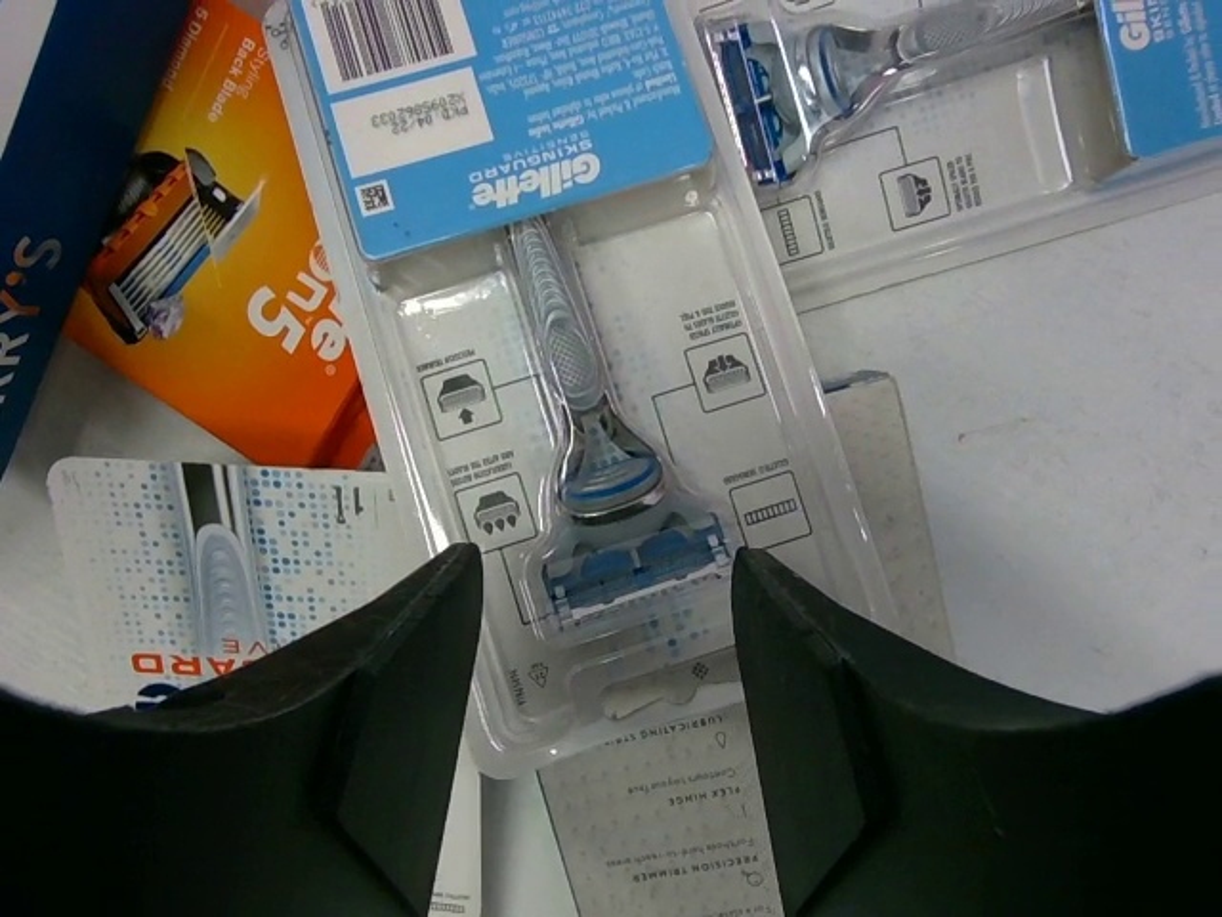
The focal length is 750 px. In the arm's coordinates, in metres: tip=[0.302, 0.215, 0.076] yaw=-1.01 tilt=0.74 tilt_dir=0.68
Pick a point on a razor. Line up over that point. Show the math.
Razor: at (638, 539)
Spot straight below the gripper: (601, 531)
Gap right in the image: about 0.008 m
Gap up in the image: about -0.002 m
Image right, in the arm's axes = (cos(yaw), sin(yaw)) = (cos(-1.01), sin(-1.01)) = (0.532, -0.847)
Image up, in the arm's axes = (-sin(yaw), cos(yaw)) = (0.847, 0.532)
Move = gap right * image right + gap up * image up = 0.008 * (0.532, -0.847) + (-0.002) * (0.847, 0.532) = (0.003, -0.008) m
Goal = tip + move = (0.302, 0.215) + (0.003, -0.008) = (0.305, 0.207) m
Distance to move = sqrt(0.003^2 + (-0.008)^2) = 0.009 m
Already lined up (within 0.02 m)? 0.009 < 0.02, so yes
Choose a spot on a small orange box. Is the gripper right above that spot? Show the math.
Small orange box: at (205, 300)
Spot straight below the gripper: (601, 531)
Gap right in the image: about -0.110 m
Gap up in the image: about 0.052 m
Image right, in the arm's axes = (cos(yaw), sin(yaw)) = (cos(-1.01), sin(-1.01)) = (0.532, -0.847)
Image up, in the arm's axes = (-sin(yaw), cos(yaw)) = (0.847, 0.532)
Move = gap right * image right + gap up * image up = -0.110 * (0.532, -0.847) + 0.052 * (0.847, 0.532) = (-0.014, 0.121) m
Goal = tip + move = (0.302, 0.215) + (-0.014, 0.121) = (0.288, 0.336) m
Distance to move = sqrt((-0.014)^2 + 0.121^2) = 0.122 m
Lined up (within 0.02 m)? 0.122 >= 0.02, so no
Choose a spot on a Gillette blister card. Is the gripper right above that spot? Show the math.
Gillette blister card: at (478, 115)
Spot straight below the gripper: (601, 531)
Gap right in the image: about -0.028 m
Gap up in the image: about 0.089 m
Image right, in the arm's axes = (cos(yaw), sin(yaw)) = (cos(-1.01), sin(-1.01)) = (0.532, -0.847)
Image up, in the arm's axes = (-sin(yaw), cos(yaw)) = (0.847, 0.532)
Move = gap right * image right + gap up * image up = -0.028 * (0.532, -0.847) + 0.089 * (0.847, 0.532) = (0.060, 0.071) m
Goal = tip + move = (0.302, 0.215) + (0.060, 0.071) = (0.362, 0.286) m
Distance to move = sqrt(0.060^2 + 0.071^2) = 0.093 m
Lined up (within 0.02 m)? 0.093 >= 0.02, so no
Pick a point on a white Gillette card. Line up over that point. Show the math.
White Gillette card: at (201, 568)
Spot straight below the gripper: (601, 531)
Gap right in the image: about -0.104 m
Gap up in the image: about -0.016 m
Image right, in the arm's axes = (cos(yaw), sin(yaw)) = (cos(-1.01), sin(-1.01)) = (0.532, -0.847)
Image up, in the arm's axes = (-sin(yaw), cos(yaw)) = (0.847, 0.532)
Move = gap right * image right + gap up * image up = -0.104 * (0.532, -0.847) + (-0.016) * (0.847, 0.532) = (-0.069, 0.080) m
Goal = tip + move = (0.302, 0.215) + (-0.069, 0.080) = (0.233, 0.295) m
Distance to move = sqrt((-0.069)^2 + 0.080^2) = 0.106 m
Already lined up (within 0.02 m)? 0.106 >= 0.02, so no
